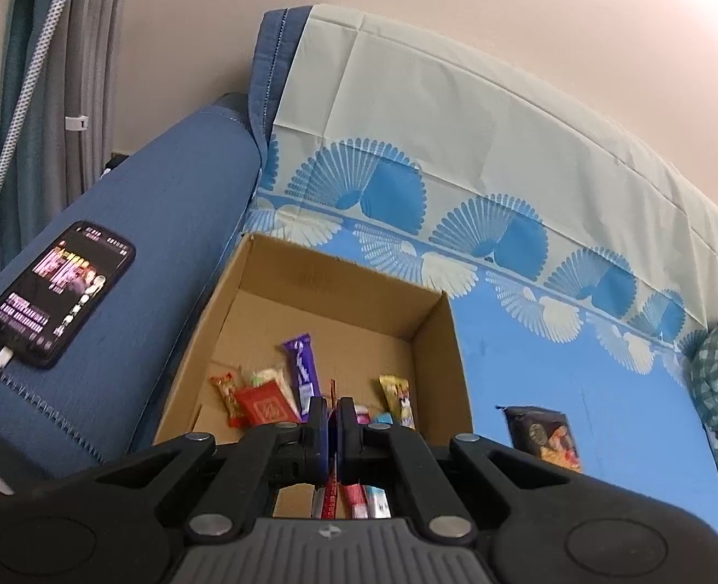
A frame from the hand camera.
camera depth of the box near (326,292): 54.7 centimetres
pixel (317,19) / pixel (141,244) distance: 52.4 centimetres
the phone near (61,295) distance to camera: 27.0 centimetres
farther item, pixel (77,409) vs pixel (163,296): Pixel (163,296)
